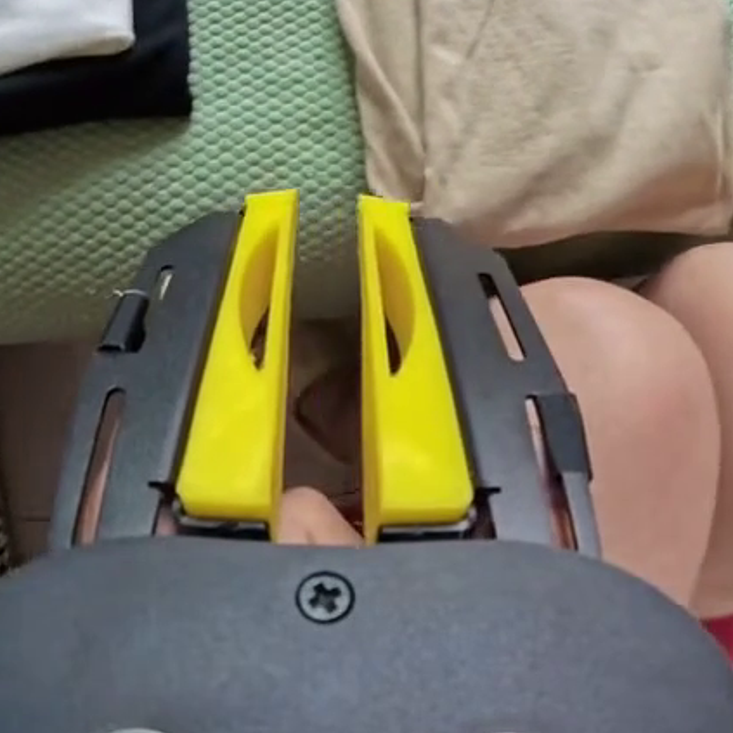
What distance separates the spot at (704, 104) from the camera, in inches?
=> roughly 11.1in
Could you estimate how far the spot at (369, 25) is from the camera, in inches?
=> roughly 9.4in
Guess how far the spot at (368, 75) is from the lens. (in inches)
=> roughly 9.5in
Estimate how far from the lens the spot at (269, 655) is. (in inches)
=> roughly 2.1in
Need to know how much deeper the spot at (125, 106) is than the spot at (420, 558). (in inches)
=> roughly 5.8in
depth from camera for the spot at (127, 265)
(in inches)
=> roughly 9.8in
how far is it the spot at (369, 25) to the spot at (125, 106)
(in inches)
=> roughly 6.0in
